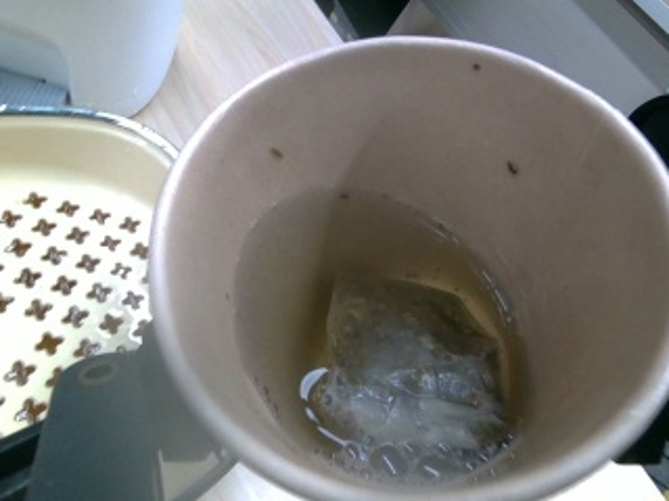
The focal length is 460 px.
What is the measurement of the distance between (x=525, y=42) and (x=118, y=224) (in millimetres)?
1570

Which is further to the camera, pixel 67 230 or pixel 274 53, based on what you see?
pixel 274 53

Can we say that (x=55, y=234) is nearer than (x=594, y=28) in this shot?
Yes

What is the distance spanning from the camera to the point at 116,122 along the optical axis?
17.2 cm

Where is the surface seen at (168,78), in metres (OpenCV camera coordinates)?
(-0.135, -0.141, 0.374)

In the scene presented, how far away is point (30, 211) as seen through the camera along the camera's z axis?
6.63 inches

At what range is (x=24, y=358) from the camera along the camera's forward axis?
0.144 metres

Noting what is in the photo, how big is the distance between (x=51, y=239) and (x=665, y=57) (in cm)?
143.7

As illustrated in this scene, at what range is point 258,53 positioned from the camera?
1.443ft

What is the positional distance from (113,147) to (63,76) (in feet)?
0.506

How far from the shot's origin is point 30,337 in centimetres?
14.7

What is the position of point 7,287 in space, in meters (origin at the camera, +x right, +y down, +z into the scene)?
(-0.108, 0.012, 0.153)

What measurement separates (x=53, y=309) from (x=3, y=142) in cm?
6.2

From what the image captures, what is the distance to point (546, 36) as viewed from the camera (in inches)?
53.63

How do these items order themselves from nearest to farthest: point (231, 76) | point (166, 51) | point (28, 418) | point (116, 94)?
point (28, 418), point (116, 94), point (166, 51), point (231, 76)

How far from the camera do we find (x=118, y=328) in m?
0.159

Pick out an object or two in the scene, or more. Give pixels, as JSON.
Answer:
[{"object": "wet tea bag", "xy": [400, 366]}, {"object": "cup", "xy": [578, 209]}]

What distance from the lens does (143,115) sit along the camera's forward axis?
34.4 cm
